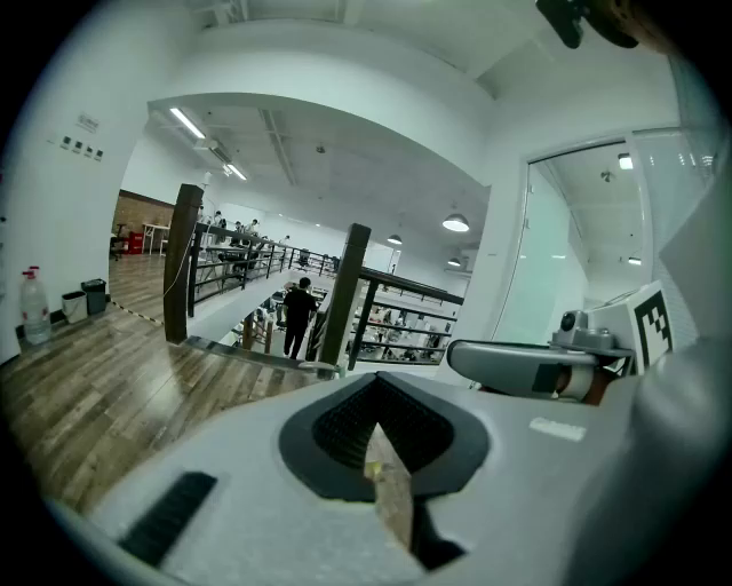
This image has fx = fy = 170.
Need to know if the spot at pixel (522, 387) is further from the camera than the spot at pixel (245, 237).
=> nope
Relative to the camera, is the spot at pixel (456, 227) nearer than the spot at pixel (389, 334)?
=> yep
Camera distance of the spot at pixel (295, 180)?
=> 5.03 m
